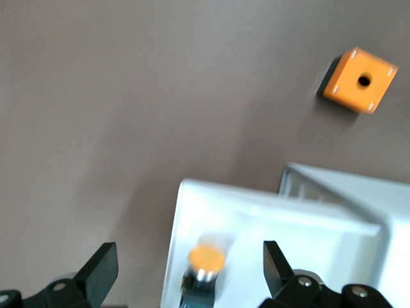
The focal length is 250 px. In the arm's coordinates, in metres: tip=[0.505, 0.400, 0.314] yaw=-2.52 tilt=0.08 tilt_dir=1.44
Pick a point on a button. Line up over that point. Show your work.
Button: pixel (206, 259)
Going straight down, the gripper lands at: (200, 199)
Gap right in the image ≈ 0.007 m
Gap up in the image ≈ -0.063 m
Image right, in the arm's axes = (cos(yaw), sin(yaw)) = (cos(-2.52), sin(-2.52)) = (-0.813, -0.582)
Image up, in the arm's axes = (-sin(yaw), cos(yaw)) = (0.582, -0.813)
Move = gap right × image right + gap up × image up = 0.007 × (-0.813, -0.582) + (-0.063) × (0.582, -0.813) = (-0.042, 0.047) m
Goal = tip + move = (0.505, 0.400) + (-0.042, 0.047) = (0.463, 0.447) m
Distance to move = √((-0.042)² + 0.047²) = 0.063 m
Already lined up (within 0.02 m)? 0.063 ≥ 0.02, so no
